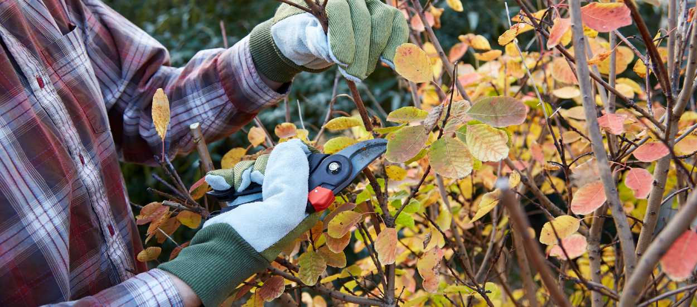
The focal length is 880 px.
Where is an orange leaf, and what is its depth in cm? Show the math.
Location: (430, 268)
Edge pixels: (428, 292), (434, 247)
Size in pixels = sqrt((434 - 428)^2 + (292 - 247)^2) = 45 px
Physical size: about 5.0 cm
Distance from the camera = focal length * physical size / size in pixels = 880 * 5.0 / 45 = 97.8 cm
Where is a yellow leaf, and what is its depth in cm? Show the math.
Location: (160, 113)
Edge pixels: (159, 89), (162, 140)
Size in pixels = sqrt((162 - 159)^2 + (140 - 89)^2) = 51 px
Physical size: about 5.4 cm
Distance from the camera = focal length * physical size / size in pixels = 880 * 5.4 / 51 = 93.2 cm
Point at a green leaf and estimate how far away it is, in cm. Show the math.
Location: (498, 111)
Edge pixels: (467, 110), (526, 112)
Size in pixels = sqrt((526 - 467)^2 + (112 - 110)^2) = 59 px
Physical size: about 5.8 cm
Distance from the camera = focal length * physical size / size in pixels = 880 * 5.8 / 59 = 86.5 cm
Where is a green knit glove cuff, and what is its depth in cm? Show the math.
Location: (272, 56)
Edge pixels: (251, 33), (292, 78)
Size in pixels = sqrt((292 - 251)^2 + (78 - 33)^2) = 61 px
Physical size: about 7.6 cm
Distance from the camera = focal length * physical size / size in pixels = 880 * 7.6 / 61 = 109.6 cm
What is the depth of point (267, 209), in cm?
90.5
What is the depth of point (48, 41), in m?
1.04
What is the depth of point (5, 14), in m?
0.97
